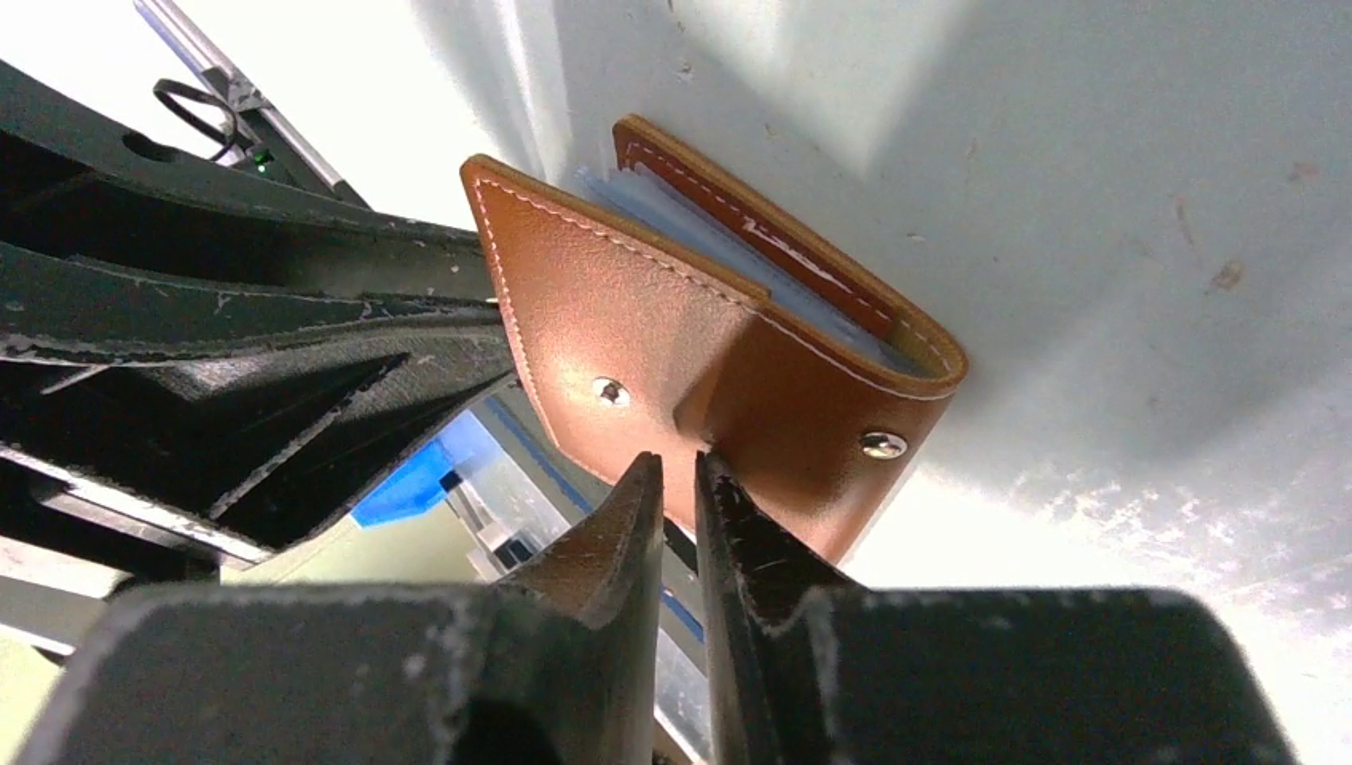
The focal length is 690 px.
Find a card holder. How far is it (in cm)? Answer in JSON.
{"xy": [673, 367], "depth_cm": 12.3}
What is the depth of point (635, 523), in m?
0.10
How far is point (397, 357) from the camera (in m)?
0.14
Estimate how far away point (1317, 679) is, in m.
0.08
